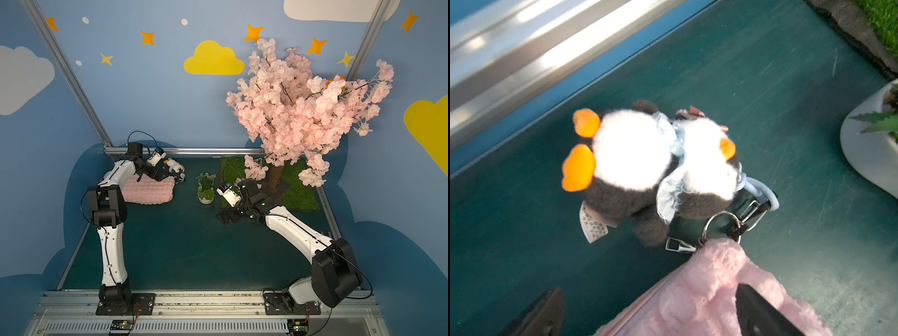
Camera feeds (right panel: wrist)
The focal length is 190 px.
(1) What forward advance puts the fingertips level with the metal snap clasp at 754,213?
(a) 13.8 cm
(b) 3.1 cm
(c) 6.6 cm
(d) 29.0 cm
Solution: (c) 6.6 cm
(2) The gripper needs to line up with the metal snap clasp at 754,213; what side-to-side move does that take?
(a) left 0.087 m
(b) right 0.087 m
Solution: (b) right 0.087 m
